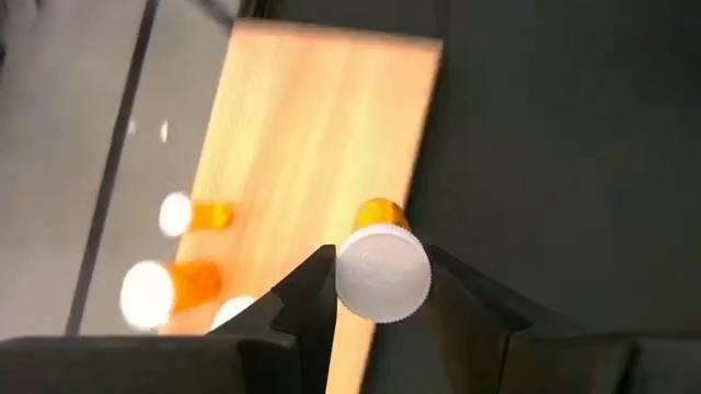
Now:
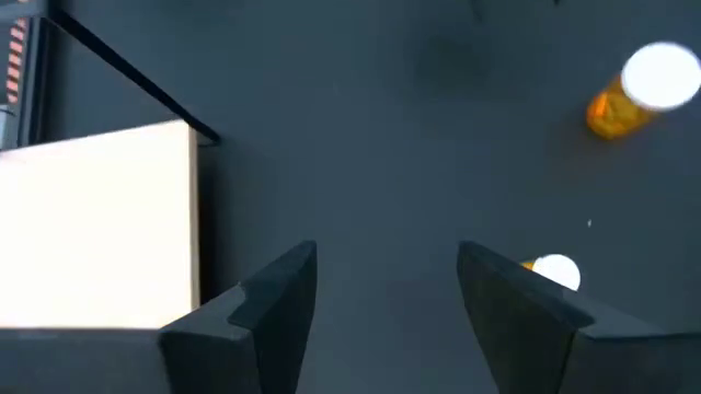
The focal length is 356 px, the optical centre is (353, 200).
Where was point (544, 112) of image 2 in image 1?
out of view
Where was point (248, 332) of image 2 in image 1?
on the gripper
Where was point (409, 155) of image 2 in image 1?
[676, 161]
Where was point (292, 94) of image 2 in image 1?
[556, 45]
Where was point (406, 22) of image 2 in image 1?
out of view
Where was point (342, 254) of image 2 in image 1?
[555, 239]
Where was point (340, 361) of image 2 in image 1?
hidden
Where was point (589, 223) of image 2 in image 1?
out of view
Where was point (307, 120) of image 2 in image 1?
[563, 81]
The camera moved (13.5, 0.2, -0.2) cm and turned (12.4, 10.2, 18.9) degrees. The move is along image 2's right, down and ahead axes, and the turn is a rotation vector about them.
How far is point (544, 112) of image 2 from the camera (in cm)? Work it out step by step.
Match in image 1: out of view, so can't triangulate
Depth ≈ 31.1 cm
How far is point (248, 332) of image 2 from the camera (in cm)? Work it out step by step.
Match in image 1: it moves with the camera, so can't triangulate
Depth ≈ 5.8 cm
